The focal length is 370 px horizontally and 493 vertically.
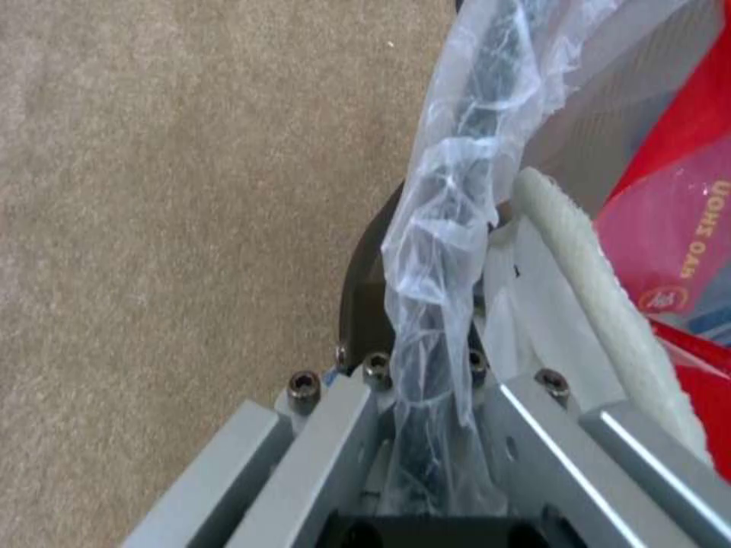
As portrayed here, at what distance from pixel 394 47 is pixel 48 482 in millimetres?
521

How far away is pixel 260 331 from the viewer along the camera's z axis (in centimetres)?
39.0

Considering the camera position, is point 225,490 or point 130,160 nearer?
point 225,490

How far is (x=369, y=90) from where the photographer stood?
1.577 ft

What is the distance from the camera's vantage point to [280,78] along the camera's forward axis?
46.0 cm

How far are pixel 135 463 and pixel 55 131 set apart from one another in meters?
0.283

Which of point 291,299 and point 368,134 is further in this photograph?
point 368,134

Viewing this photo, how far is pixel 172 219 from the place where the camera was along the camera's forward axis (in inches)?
15.77

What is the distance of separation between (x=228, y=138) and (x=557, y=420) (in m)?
0.433

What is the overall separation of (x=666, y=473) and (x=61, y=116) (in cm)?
53.7

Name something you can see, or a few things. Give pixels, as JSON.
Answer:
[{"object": "bag", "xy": [442, 228]}]

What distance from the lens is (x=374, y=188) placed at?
1.479 feet

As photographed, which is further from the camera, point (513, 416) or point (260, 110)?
point (260, 110)

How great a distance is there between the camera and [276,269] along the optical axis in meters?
0.411

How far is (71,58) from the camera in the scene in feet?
1.367

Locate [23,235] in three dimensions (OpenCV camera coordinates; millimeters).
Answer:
(-340, -31, 366)

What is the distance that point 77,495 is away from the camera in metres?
0.328

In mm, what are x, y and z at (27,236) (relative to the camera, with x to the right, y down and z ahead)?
(-338, -30, 367)
